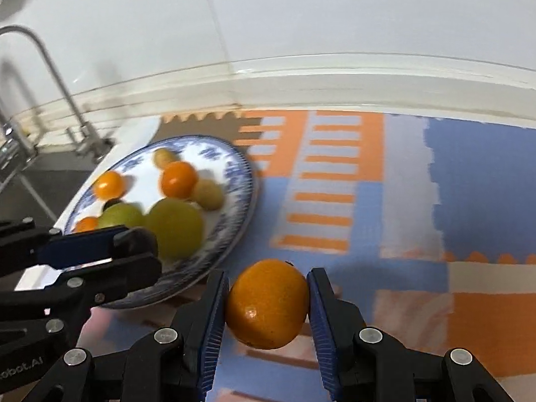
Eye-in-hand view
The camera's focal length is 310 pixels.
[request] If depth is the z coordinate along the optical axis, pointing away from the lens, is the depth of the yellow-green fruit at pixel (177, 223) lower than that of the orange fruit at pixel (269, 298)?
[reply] no
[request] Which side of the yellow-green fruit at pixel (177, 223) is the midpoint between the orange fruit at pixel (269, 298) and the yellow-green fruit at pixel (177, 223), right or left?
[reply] right
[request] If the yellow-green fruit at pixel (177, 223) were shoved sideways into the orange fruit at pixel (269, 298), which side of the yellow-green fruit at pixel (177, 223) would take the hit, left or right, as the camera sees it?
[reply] right
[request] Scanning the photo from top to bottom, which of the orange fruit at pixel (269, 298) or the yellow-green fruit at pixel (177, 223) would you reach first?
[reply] the yellow-green fruit
